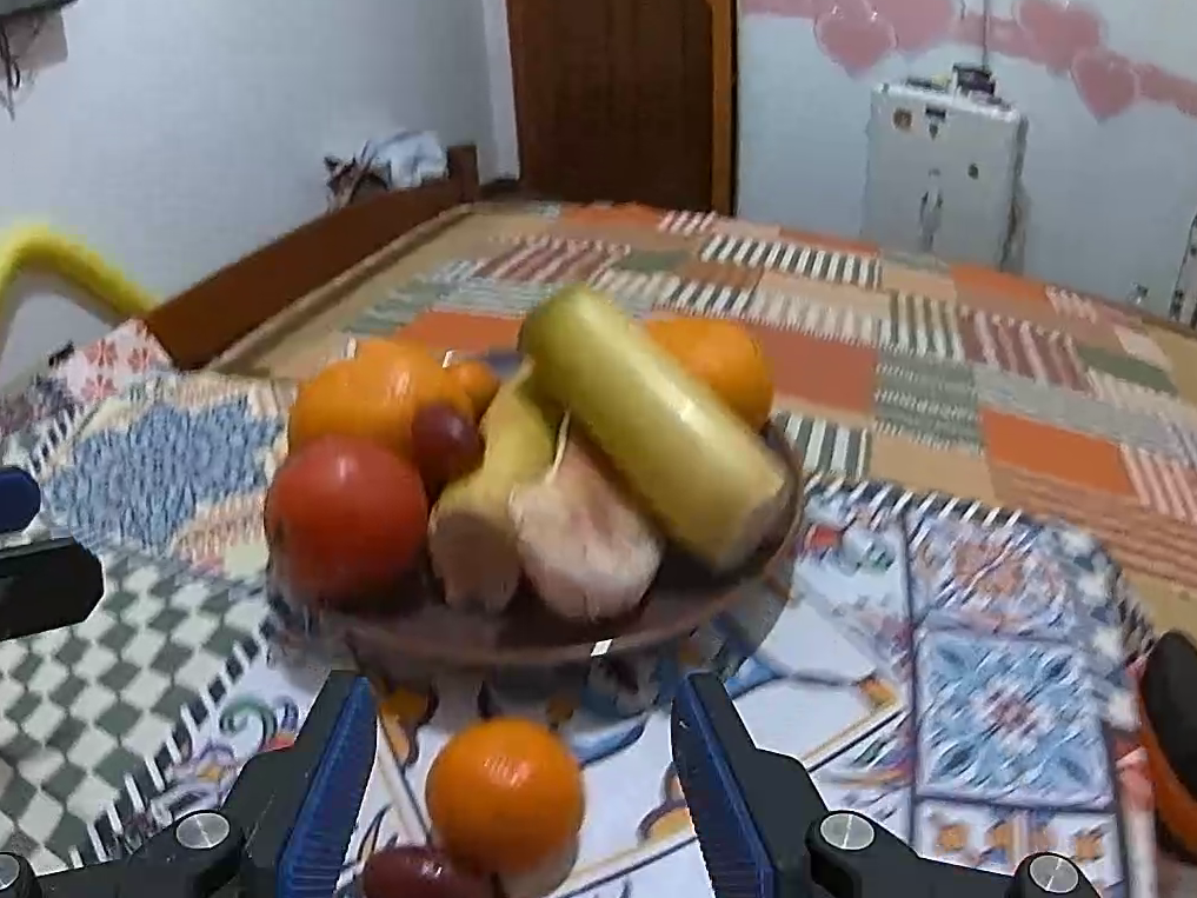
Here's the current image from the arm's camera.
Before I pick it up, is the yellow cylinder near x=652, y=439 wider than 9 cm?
No.
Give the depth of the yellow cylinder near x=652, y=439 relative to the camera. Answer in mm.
~212 mm.
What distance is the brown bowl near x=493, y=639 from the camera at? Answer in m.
~0.203 m.
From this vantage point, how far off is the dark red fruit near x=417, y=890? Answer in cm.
~14.6 cm.
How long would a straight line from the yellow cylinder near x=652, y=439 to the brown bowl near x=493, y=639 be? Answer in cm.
~7.4 cm.
